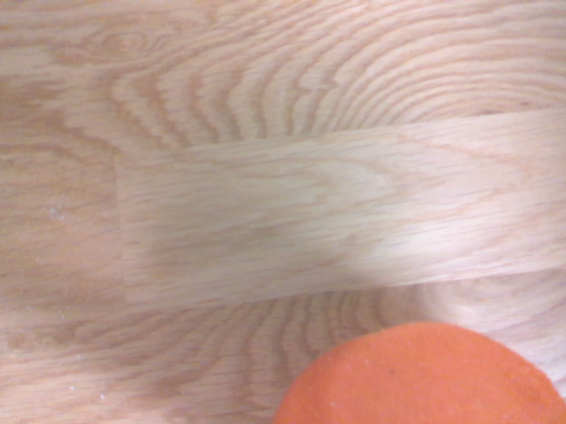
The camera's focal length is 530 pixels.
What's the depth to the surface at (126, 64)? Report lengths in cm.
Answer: 16.6 centimetres
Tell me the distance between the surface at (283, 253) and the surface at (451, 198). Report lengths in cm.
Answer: 5.5 centimetres
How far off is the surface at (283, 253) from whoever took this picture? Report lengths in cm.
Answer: 16.4 centimetres
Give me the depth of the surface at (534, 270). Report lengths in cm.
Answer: 16.5 centimetres
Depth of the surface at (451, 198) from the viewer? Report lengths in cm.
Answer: 16.6 centimetres
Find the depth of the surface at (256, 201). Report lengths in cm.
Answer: 16.5 centimetres
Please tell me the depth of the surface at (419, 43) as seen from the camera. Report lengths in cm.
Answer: 16.8 centimetres
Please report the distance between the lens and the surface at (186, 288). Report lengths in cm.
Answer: 16.3 centimetres
